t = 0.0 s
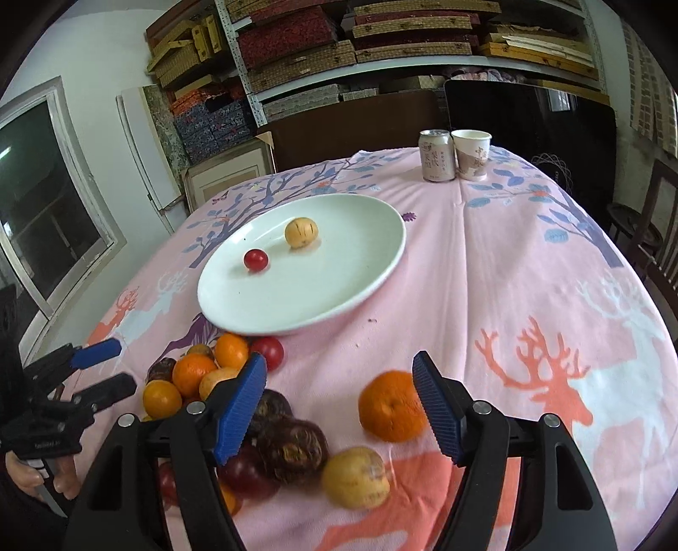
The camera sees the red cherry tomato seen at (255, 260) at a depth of 31.0 cm.
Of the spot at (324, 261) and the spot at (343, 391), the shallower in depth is the spot at (343, 391).
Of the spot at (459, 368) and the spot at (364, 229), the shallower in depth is the spot at (459, 368).
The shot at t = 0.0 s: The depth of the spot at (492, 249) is 25.3 cm.
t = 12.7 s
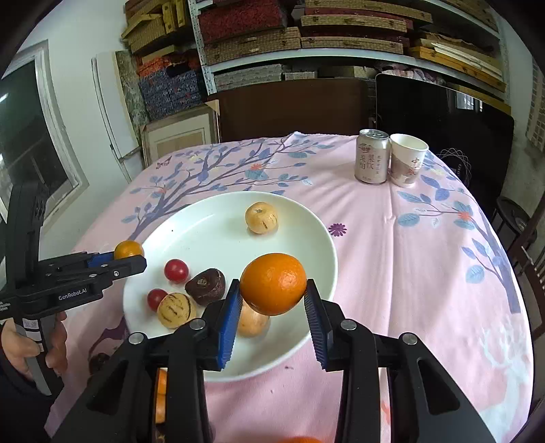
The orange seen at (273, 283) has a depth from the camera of 10.9 cm.
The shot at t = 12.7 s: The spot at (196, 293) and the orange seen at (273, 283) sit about 12.9 cm from each other.
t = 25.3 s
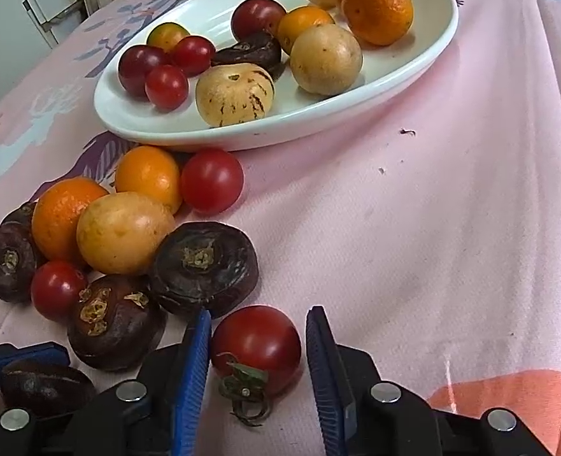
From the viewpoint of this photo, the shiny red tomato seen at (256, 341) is 11.4 cm away.
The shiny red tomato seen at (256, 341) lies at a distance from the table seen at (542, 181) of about 13.4 cm.
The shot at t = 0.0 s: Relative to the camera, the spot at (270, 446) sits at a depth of 12.5 cm.
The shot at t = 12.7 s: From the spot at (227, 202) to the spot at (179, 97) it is 131.1 cm.
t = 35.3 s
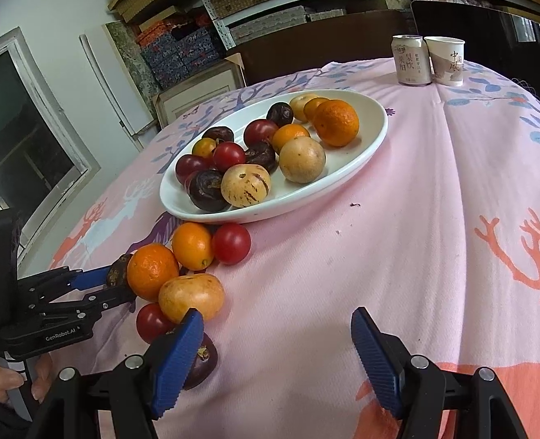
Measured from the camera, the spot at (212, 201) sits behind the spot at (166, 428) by 11.5 cm.
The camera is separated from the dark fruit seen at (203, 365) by 12.4 cm.
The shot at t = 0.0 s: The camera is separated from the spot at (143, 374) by 24.7 cm.
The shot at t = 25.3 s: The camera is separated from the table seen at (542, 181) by 14.1 cm.
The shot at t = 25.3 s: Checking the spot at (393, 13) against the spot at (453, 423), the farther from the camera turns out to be the spot at (393, 13).
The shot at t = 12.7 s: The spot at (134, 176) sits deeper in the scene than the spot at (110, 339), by 107.9 cm.
